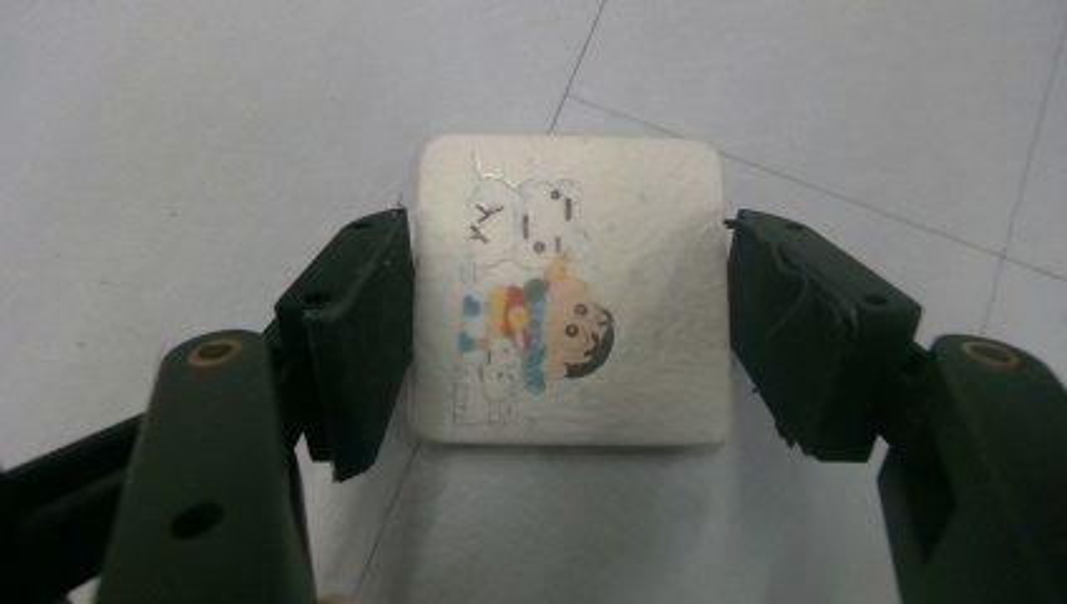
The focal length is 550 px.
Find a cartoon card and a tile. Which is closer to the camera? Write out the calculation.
Cartoon card: at (572, 328), depth ~ 8.7 cm
Tile: at (871, 96), depth ~ 11.0 cm
Comparison: 8.7 < 11.0
Closer: cartoon card
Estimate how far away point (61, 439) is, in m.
0.100
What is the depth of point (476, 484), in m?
0.098
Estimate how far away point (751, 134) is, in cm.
10.9
